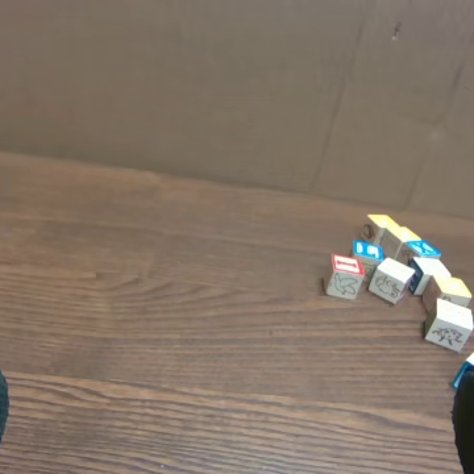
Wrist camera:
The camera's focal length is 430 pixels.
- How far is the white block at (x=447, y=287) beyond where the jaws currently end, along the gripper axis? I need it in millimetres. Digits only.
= 275
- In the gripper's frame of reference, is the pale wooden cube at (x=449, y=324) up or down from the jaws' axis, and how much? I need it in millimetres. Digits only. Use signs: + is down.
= 157
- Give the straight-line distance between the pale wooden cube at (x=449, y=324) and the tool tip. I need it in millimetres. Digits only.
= 337
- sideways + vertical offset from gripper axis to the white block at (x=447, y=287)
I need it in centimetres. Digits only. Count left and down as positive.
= (-21.3, 15.0)
